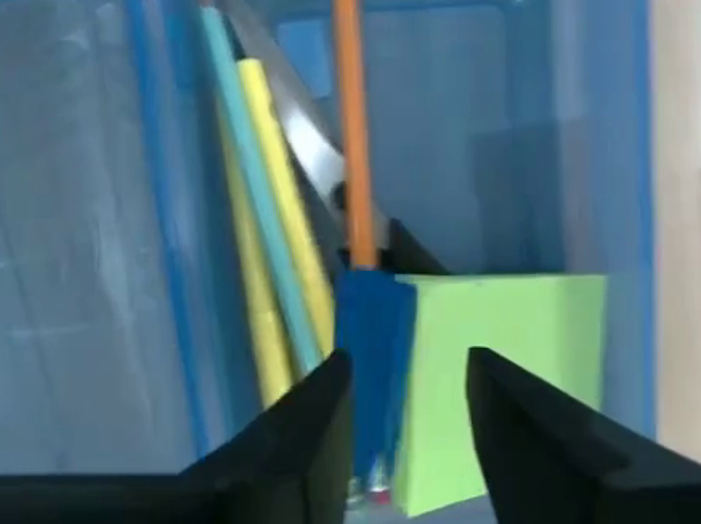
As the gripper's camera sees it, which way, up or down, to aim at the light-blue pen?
up
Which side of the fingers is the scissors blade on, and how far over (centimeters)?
3.1 to the left
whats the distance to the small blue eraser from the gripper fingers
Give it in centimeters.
5.4
